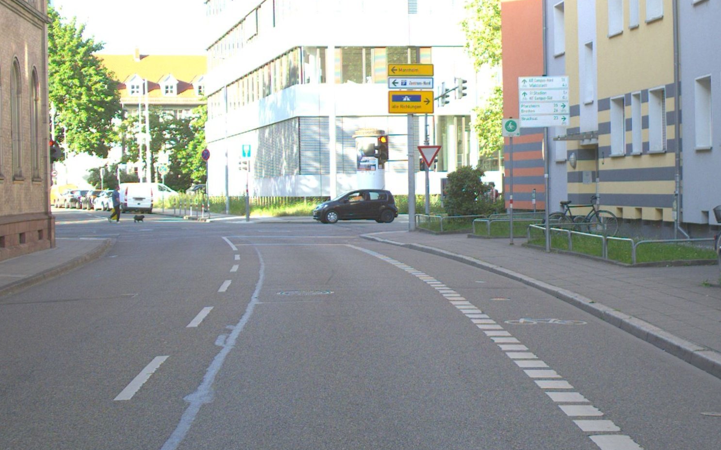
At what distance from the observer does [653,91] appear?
35.9 m

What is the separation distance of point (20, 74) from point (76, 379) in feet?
83.1

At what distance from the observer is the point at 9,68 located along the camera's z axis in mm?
36699

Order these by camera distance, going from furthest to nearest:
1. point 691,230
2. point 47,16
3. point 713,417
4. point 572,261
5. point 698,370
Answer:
1. point 47,16
2. point 691,230
3. point 572,261
4. point 698,370
5. point 713,417

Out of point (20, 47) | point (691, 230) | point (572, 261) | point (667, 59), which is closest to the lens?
point (572, 261)

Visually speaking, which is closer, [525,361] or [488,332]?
[525,361]

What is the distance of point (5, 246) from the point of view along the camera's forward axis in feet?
112

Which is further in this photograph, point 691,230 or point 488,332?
point 691,230

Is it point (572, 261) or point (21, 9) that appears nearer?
point (572, 261)

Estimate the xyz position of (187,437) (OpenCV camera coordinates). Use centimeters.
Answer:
(-103, 125, 988)

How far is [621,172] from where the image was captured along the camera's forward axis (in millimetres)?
38834

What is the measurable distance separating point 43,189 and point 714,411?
3109cm

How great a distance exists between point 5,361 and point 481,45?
199 feet

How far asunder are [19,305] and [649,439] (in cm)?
1419

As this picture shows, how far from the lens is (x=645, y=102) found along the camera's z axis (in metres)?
36.6

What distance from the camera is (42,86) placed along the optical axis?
40481mm

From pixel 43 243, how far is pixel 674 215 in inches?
583

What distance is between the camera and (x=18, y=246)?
36.3 meters

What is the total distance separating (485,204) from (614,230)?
55.2 ft

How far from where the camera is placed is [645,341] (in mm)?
15964

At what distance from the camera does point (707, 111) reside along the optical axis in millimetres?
31932

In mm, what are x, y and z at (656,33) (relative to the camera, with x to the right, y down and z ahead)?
(6373, -4113, 35632)

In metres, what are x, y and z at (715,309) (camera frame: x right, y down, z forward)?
(3.82, 0.90, 17.83)
